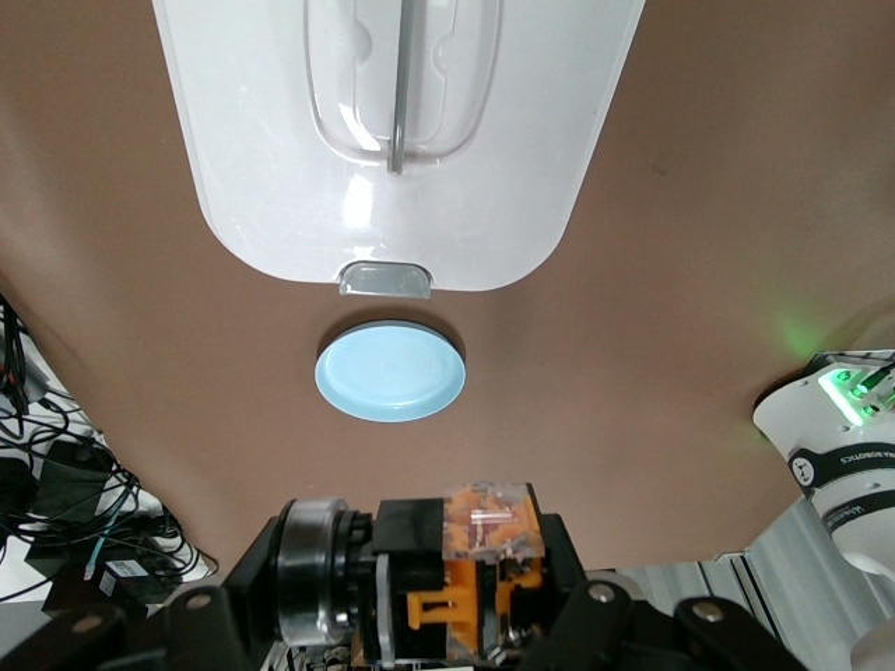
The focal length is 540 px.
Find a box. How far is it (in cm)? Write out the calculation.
Pixel: (252, 169)
Opposite edges: (186, 149), (595, 149)
Span in pixels = 595 - 186 = 409 px
True span: about 24.0 cm
Distance from the camera = focal length * true span / span in pixels = 540 * 24.0 / 409 = 31.7 cm
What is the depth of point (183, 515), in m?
0.941
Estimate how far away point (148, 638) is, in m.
0.105
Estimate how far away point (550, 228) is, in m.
0.364
